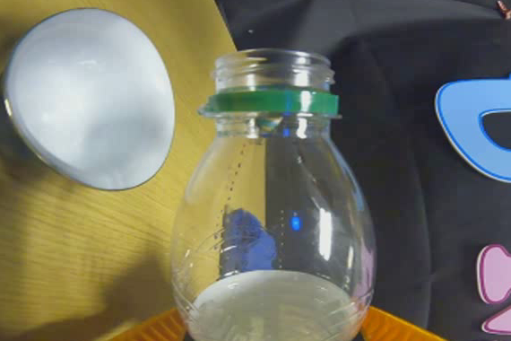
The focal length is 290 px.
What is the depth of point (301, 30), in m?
0.501
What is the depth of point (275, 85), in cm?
7.4
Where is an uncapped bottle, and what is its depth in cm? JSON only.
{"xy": [271, 224], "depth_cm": 7.7}
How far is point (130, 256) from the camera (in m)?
0.135
